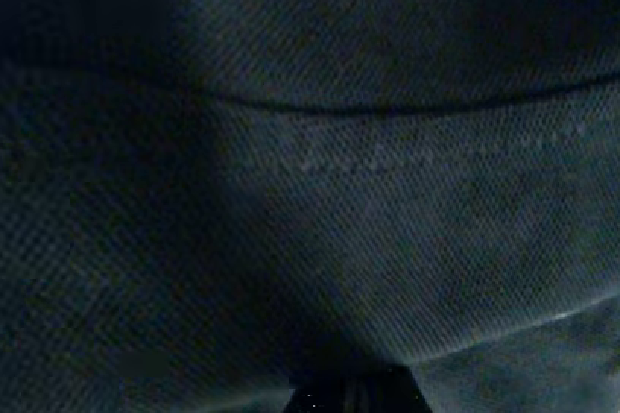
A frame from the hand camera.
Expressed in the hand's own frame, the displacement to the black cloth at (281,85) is 8 mm left, 56 mm up and 17 mm back.
